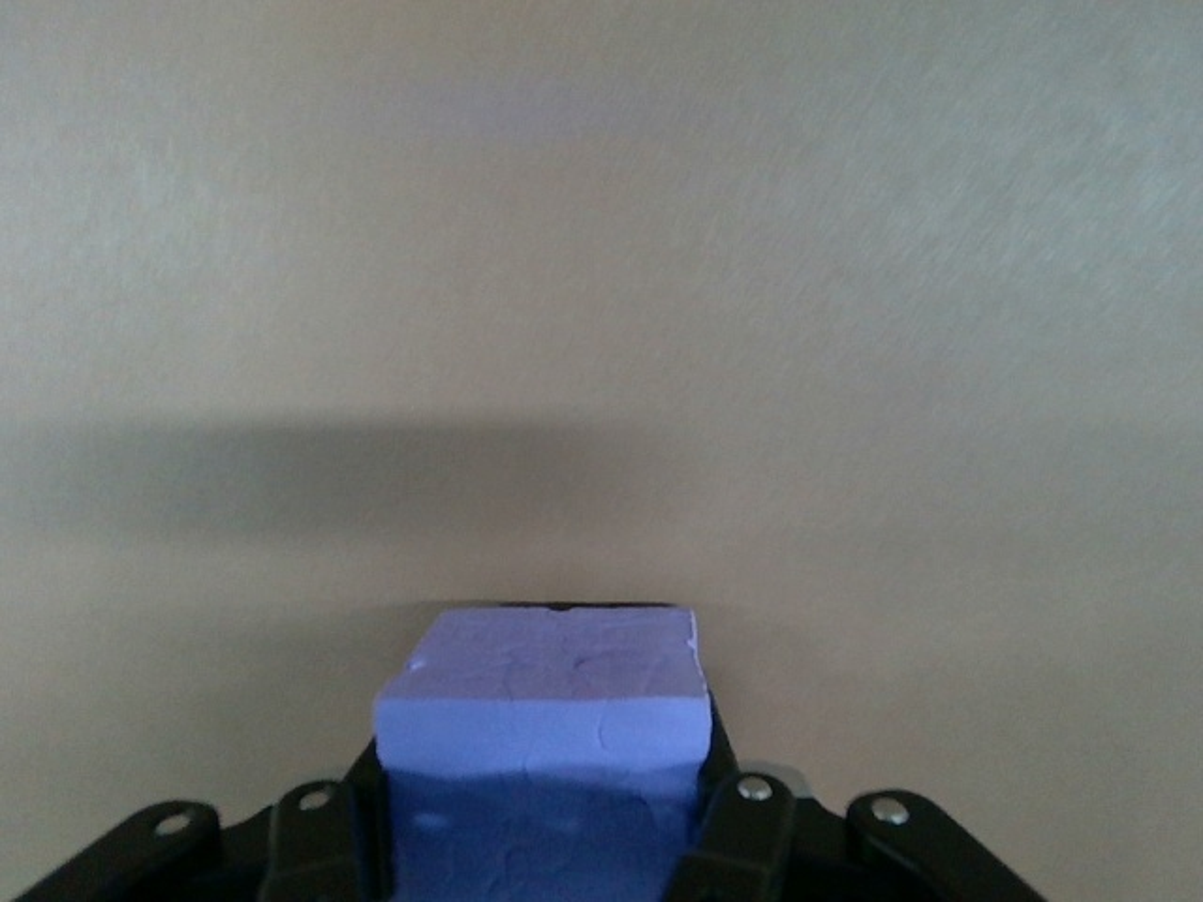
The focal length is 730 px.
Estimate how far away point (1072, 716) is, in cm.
16.9
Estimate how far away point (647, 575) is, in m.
0.17
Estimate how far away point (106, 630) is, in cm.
18.4
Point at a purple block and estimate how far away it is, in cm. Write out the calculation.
Pixel: (546, 733)
Opposite edges: (378, 754), (705, 754)
Size in the image = 705 − 378 = 327 px
Real size ≈ 5.5 cm
Depth = focal length × real size / size in the image = 730 × 5.5 / 327 = 12.3 cm
